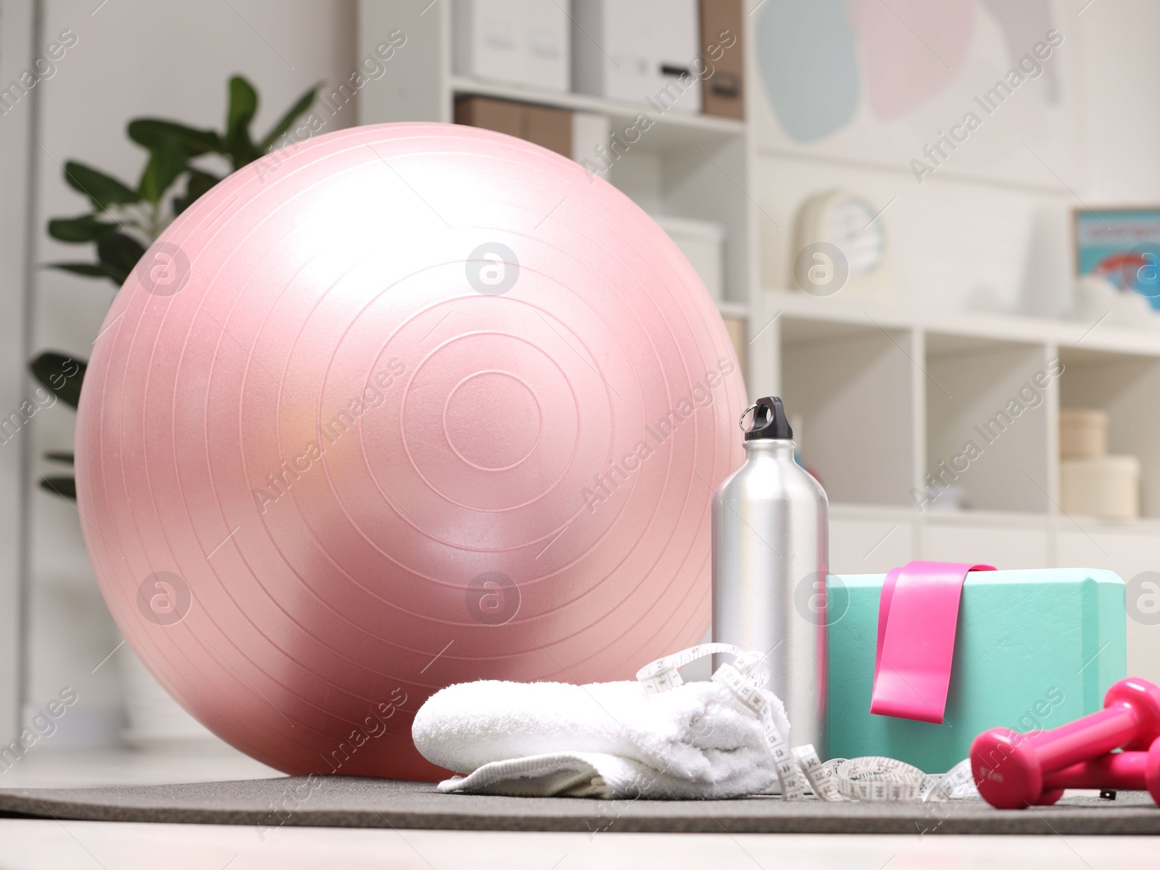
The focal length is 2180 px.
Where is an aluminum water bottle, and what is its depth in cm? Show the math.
Location: (774, 567)
Endpoints: (758, 400), (797, 744)
Span in pixels = sqrt((797 - 758)^2 + (744 - 400)^2) = 346 px
Physical span ≈ 26.8 cm
Depth = focal length * physical span / span in pixels = 2180 * 26.8 / 346 = 168.9 cm
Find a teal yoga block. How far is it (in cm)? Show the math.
Location: (991, 668)
Endpoints: (828, 699), (1125, 626)
Span in pixels = sqrt((1125 - 828)^2 + (699 - 626)^2) = 306 px
Physical span ≈ 23.7 cm
Depth = focal length * physical span / span in pixels = 2180 * 23.7 / 306 = 168.8 cm
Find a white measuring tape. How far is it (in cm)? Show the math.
Location: (806, 757)
Endpoints: (649, 663), (975, 797)
Span in pixels = sqrt((975 - 649)^2 + (797 - 663)^2) = 352 px
Physical span ≈ 25.6 cm
Depth = focal length * physical span / span in pixels = 2180 * 25.6 / 352 = 158.5 cm
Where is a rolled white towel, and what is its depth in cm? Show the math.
Location: (596, 742)
Endpoints: (412, 731), (786, 733)
Span in pixels = sqrt((786 - 412)^2 + (733 - 731)^2) = 374 px
Physical span ≈ 26.9 cm
Depth = focal length * physical span / span in pixels = 2180 * 26.9 / 374 = 156.8 cm
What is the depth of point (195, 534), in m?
1.745
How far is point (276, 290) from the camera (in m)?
1.758
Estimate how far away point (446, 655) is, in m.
1.755
